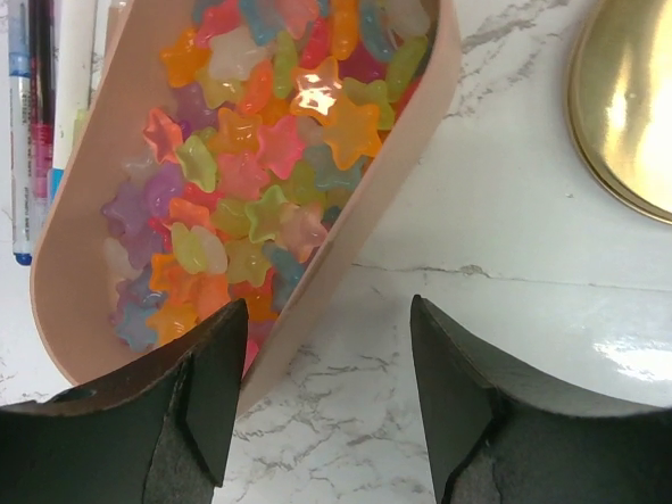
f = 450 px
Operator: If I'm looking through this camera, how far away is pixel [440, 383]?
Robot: 108 millimeters.
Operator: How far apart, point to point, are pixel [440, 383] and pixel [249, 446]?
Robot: 120 millimeters.
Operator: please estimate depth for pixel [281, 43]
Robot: 148 millimeters.
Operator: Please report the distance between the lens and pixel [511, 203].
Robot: 146 millimeters.
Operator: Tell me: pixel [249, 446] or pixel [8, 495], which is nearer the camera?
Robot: Pixel [8, 495].
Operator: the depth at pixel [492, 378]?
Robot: 83 millimeters.
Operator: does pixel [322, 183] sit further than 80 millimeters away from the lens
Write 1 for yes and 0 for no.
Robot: 1
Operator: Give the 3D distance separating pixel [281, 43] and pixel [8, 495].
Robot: 140 millimeters.
